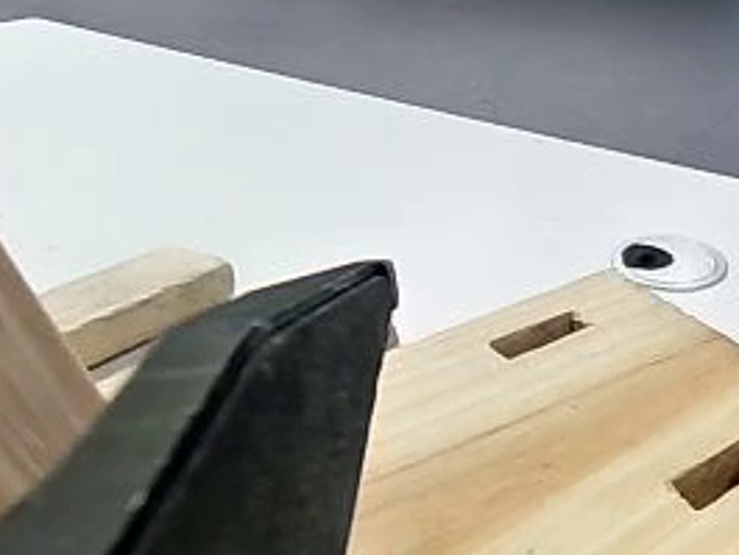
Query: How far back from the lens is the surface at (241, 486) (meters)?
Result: Somewhere near 0.07 m.
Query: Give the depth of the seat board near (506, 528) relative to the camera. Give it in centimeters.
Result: About 21 cm.
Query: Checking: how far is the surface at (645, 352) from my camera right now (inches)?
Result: Approximately 10 in.
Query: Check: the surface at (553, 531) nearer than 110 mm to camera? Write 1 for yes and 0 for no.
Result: 0
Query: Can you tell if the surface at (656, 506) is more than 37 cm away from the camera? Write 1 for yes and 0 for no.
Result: 0
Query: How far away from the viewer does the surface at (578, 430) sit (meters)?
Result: 0.24 m or so.
